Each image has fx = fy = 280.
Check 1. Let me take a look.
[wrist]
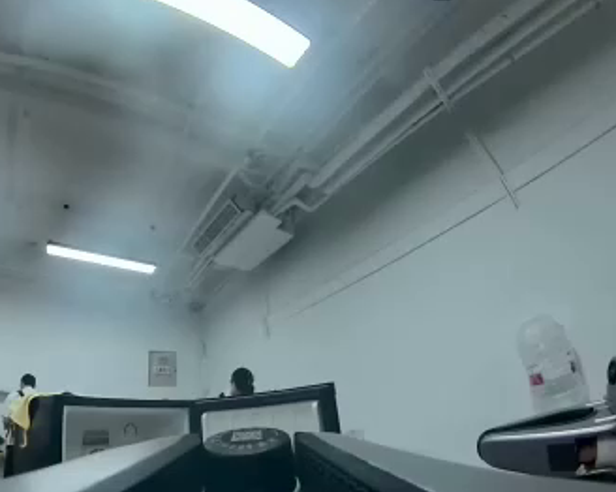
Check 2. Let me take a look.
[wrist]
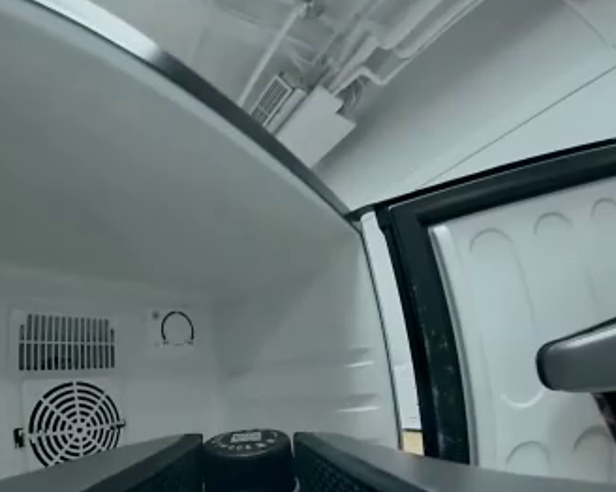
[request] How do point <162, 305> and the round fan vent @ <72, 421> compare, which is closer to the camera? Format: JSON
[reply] {"value": "round fan vent @ <72, 421>"}
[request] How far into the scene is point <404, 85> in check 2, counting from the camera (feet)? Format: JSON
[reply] {"value_ft": 7.7}
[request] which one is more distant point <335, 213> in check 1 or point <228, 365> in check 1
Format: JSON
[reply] {"value": "point <228, 365> in check 1"}
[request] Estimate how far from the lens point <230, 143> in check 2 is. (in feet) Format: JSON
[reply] {"value_ft": 0.4}
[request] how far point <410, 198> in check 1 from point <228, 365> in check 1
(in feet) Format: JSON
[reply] {"value_ft": 10.6}
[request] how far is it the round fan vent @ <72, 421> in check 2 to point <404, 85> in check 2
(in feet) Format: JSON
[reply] {"value_ft": 9.4}
